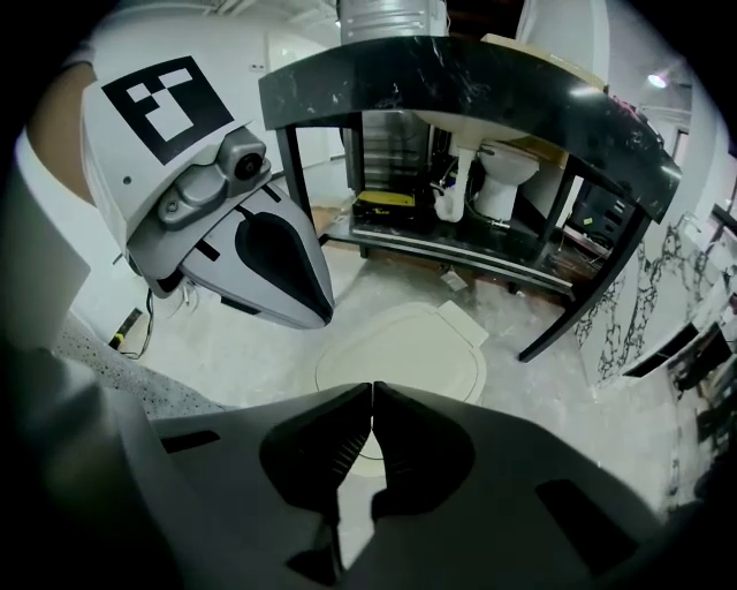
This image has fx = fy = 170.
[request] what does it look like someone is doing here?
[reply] someone seems to be holding grippers over a closed toilet lid, maybe about to lift it.
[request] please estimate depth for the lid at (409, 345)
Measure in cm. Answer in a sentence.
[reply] From the lens, the lid at (409, 345) is about 27.4cm away.
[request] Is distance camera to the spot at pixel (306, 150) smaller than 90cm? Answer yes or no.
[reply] no
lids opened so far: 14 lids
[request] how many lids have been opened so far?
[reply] 14 lids
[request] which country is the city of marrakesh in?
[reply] morocco
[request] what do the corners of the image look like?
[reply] dark, with a fisheye vignette
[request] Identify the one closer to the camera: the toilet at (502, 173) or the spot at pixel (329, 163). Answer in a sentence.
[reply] For the toilet at (502, 173) versus the spot at pixel (329, 163), closer to the camera is the toilet at (502, 173).
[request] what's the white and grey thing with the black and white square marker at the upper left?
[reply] another hand-held gripper
